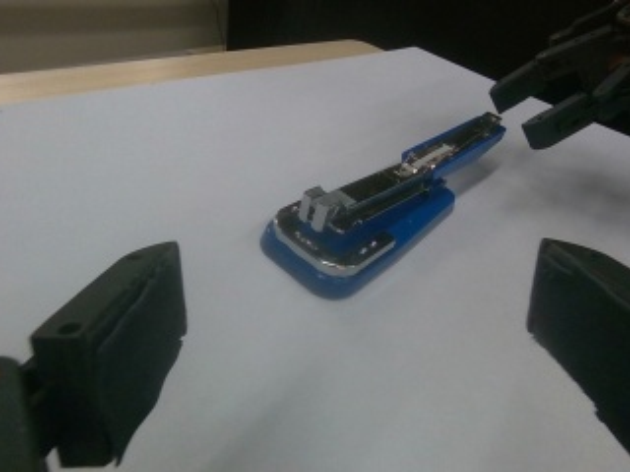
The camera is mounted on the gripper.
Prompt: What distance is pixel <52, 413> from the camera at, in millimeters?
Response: About 64 millimeters

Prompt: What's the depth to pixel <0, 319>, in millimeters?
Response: About 163 millimeters

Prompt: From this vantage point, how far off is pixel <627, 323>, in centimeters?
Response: About 7 centimeters

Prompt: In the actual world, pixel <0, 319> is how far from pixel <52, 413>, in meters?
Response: About 0.13 meters

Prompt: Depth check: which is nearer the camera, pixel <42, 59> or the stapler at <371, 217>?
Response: The stapler at <371, 217>

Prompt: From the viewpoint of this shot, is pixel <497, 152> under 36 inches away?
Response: Yes

